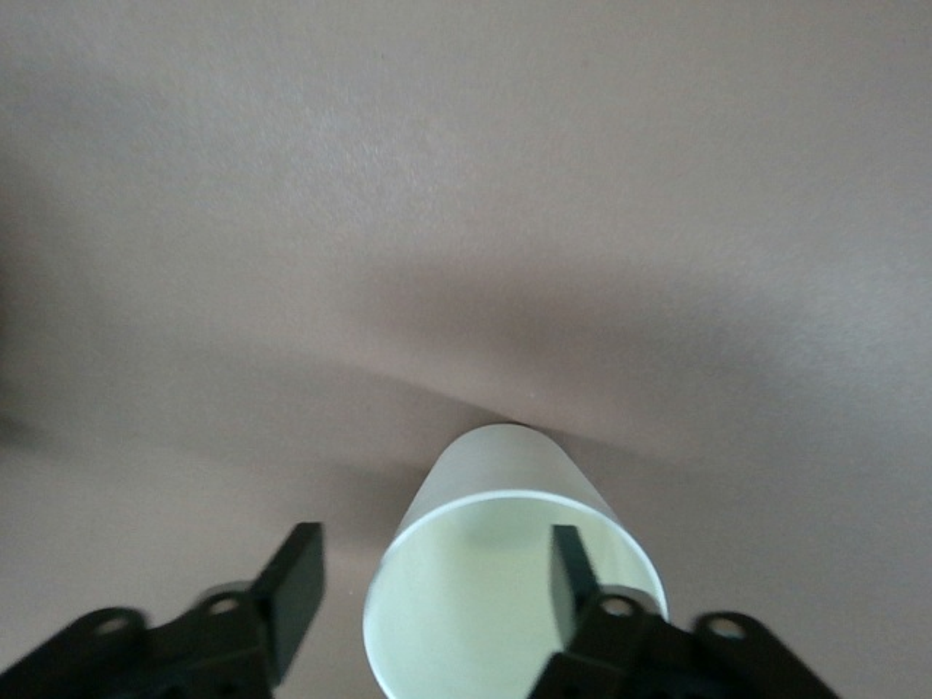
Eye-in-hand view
Determine the displacement, expressed in the gripper frame, that brings the fingertips to the cup. Round it.

right by 0 inches, down by 1 inch, forward by 1 inch

